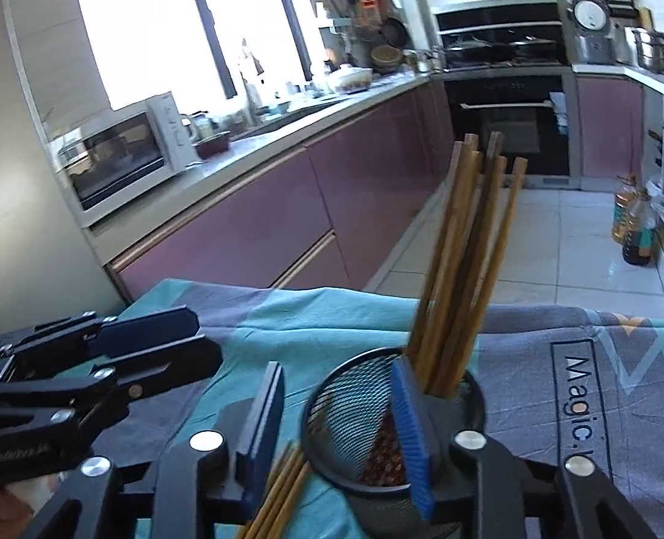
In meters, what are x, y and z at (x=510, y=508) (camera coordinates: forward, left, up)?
(0.055, -0.034, -0.045)

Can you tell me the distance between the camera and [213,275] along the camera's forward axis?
2.964 ft

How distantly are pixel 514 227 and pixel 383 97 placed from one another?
978 mm

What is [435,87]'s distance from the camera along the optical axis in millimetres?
2159

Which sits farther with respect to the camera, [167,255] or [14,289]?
[167,255]

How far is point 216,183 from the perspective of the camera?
0.893m

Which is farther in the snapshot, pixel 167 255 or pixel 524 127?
pixel 524 127

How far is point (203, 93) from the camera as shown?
160.4 cm

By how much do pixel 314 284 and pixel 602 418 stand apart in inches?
42.56

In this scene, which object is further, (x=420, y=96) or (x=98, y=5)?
(x=420, y=96)

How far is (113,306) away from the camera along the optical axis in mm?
600

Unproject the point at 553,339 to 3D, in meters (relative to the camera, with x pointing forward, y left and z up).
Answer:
(0.273, -0.187, -0.058)

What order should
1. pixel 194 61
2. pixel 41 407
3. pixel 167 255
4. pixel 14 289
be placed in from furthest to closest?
pixel 194 61 → pixel 167 255 → pixel 14 289 → pixel 41 407

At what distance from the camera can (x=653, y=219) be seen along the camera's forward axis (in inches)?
46.64

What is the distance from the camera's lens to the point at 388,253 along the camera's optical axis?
1.789 m

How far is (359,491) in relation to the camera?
0.437 ft

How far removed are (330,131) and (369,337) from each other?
1.127 metres

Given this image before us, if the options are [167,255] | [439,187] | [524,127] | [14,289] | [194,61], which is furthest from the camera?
[439,187]

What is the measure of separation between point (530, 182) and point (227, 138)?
1.927 metres

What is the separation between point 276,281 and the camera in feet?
3.614

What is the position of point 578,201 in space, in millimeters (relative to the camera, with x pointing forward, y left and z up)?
(1903, -1502, 430)

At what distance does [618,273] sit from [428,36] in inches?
85.72

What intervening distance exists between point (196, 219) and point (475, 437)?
865 mm
